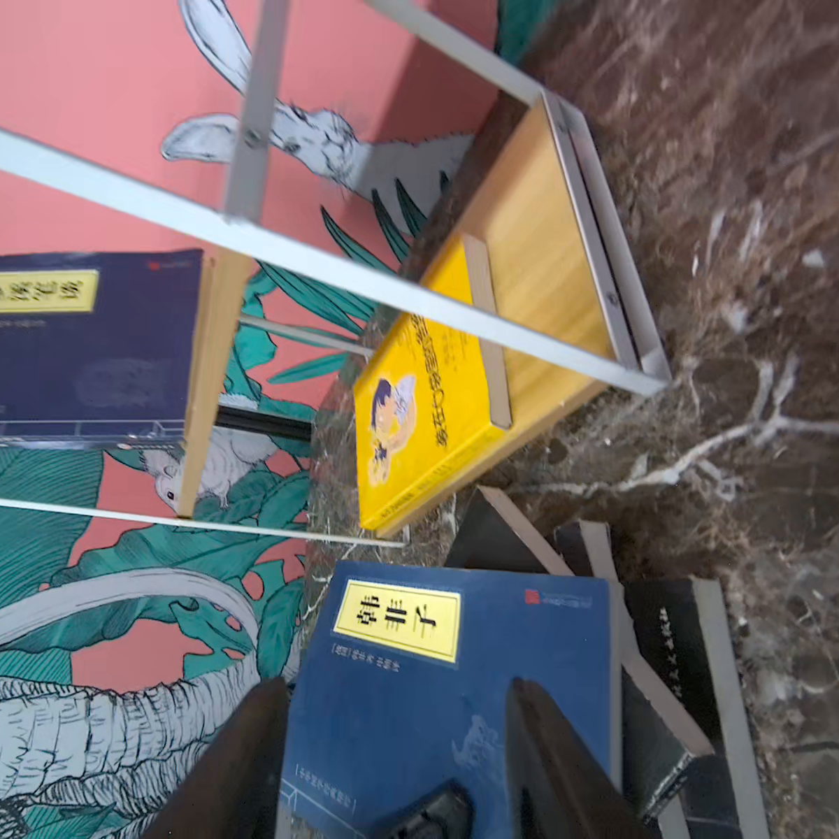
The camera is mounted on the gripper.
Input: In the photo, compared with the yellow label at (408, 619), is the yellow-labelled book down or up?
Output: Up.
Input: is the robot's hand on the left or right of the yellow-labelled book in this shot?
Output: Left.
